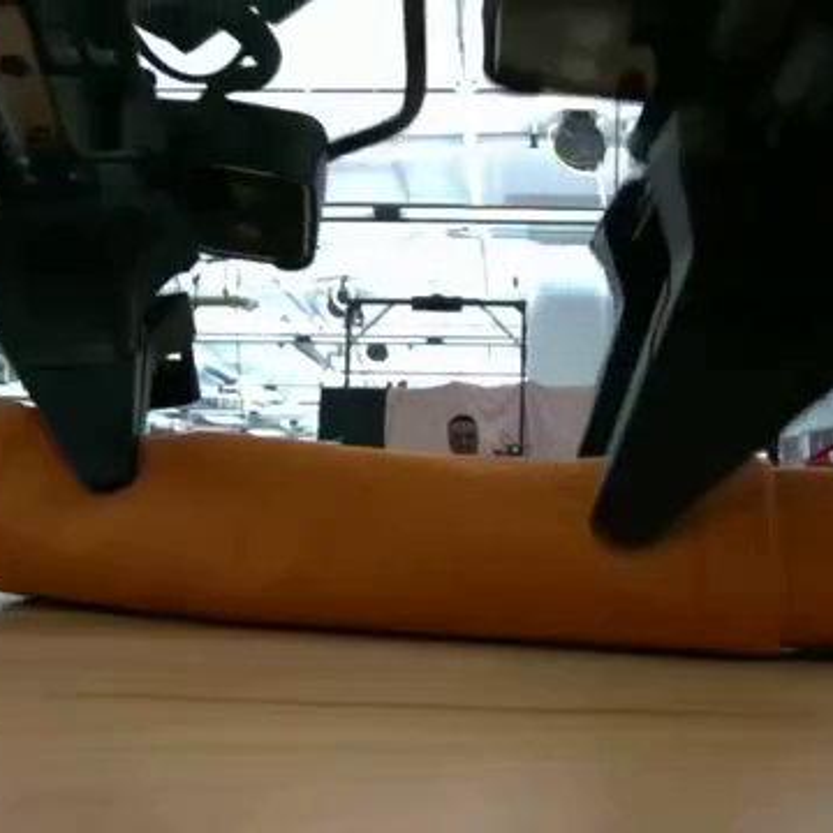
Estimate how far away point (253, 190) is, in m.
0.25
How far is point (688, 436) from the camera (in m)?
0.15
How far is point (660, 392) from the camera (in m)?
0.15
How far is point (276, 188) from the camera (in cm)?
25.2
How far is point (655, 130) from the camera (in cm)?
20.3
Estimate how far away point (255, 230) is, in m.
0.27
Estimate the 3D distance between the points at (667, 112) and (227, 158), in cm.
13.6
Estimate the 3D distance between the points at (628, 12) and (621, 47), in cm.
1.7
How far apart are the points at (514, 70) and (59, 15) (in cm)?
11.3
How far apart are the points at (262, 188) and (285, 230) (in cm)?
1.9
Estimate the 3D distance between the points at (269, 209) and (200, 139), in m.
0.03
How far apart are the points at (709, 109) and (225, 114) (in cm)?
18.1
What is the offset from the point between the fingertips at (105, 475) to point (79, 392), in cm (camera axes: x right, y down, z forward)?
-0.6, -2.2, -0.1
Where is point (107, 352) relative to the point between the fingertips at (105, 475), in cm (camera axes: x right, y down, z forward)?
-0.1, -3.3, 0.4
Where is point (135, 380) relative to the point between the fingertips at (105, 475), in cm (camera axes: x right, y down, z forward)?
-0.2, -2.6, 2.1
